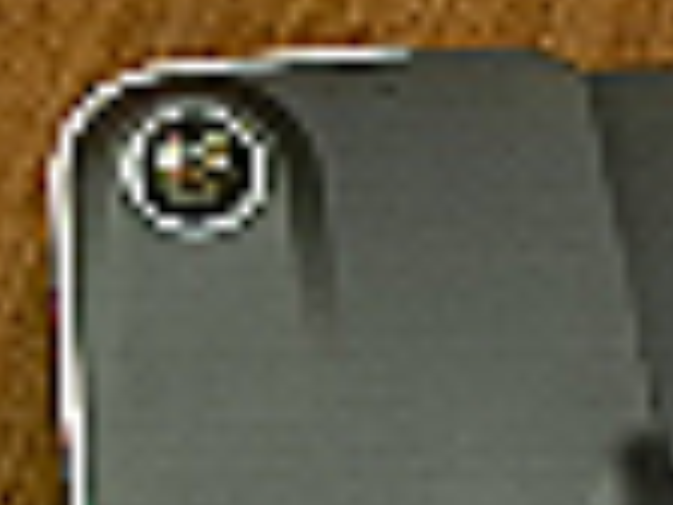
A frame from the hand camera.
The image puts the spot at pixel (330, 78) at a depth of 48.3 centimeters.
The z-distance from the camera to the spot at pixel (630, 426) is 43.0 centimeters.
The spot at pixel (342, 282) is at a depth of 45.7 centimeters.
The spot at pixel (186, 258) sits 45.6 centimeters from the camera.
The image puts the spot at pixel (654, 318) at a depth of 47.6 centimeters.
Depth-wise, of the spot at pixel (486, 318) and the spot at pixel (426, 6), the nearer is the spot at pixel (486, 318).
